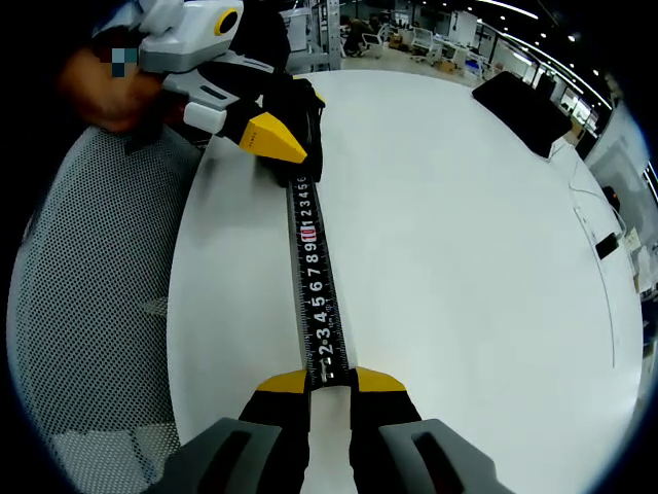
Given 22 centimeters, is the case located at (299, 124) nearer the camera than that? Yes
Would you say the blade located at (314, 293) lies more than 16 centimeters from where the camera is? No
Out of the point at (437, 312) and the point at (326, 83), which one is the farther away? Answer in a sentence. The point at (326, 83) sits farther back.
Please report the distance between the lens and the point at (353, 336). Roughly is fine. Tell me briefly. About 14 centimeters.
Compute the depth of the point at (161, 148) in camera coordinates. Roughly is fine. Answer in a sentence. It's about 19 centimeters away.
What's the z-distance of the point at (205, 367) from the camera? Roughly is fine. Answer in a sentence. I'd say 13 centimeters.
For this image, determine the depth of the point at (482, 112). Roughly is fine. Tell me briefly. Depth: 27 centimeters.
